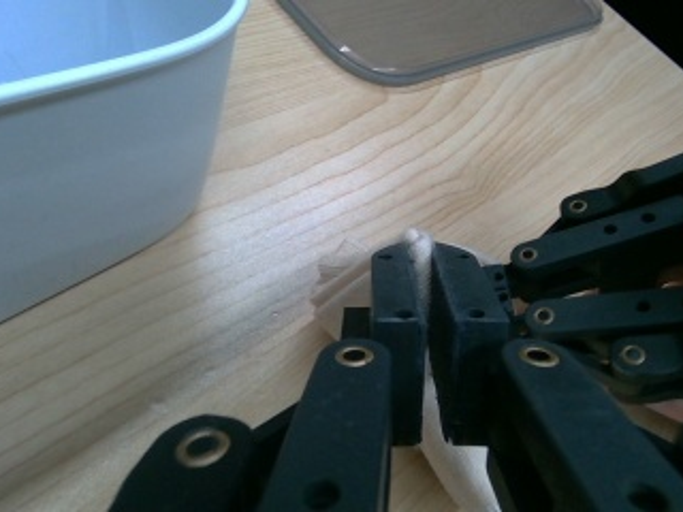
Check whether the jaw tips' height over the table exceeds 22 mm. Yes.
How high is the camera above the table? It's 141 mm up.
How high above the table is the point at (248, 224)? It's 0 mm up.
